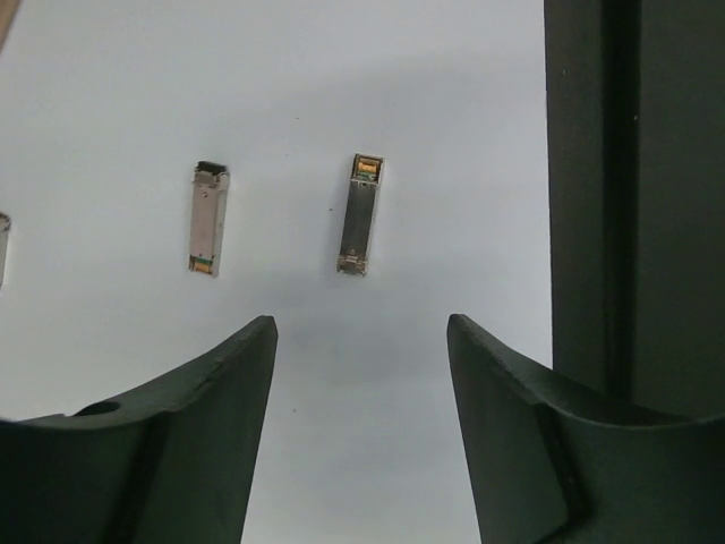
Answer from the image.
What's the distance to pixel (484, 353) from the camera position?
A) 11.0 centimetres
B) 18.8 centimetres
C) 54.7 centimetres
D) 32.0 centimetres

A) 11.0 centimetres

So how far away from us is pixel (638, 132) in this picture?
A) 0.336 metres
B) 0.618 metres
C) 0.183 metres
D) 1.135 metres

C) 0.183 metres

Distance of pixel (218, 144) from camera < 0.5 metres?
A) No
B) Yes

B) Yes

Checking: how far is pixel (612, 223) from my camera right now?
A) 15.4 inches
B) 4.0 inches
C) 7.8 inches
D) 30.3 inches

C) 7.8 inches

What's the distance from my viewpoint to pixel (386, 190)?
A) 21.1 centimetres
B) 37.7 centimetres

A) 21.1 centimetres

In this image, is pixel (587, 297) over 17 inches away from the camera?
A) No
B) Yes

A) No

